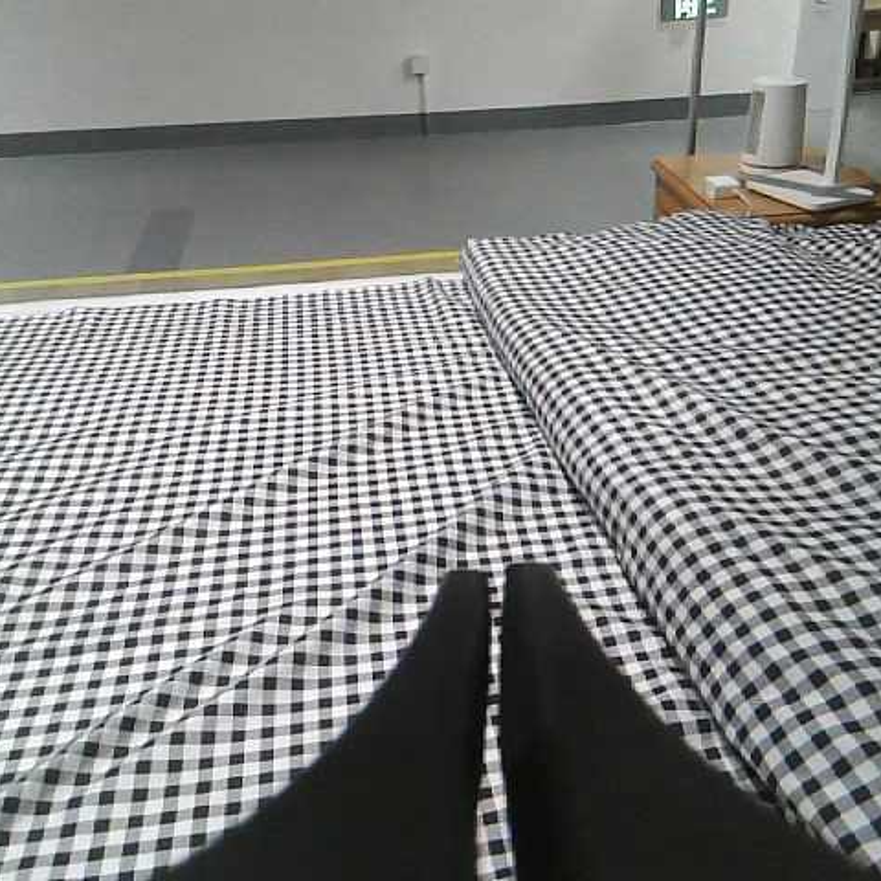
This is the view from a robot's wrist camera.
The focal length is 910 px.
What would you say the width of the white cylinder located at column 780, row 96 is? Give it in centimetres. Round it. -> I'd put it at 11 centimetres.
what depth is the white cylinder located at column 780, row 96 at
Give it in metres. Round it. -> The depth is 1.92 metres.
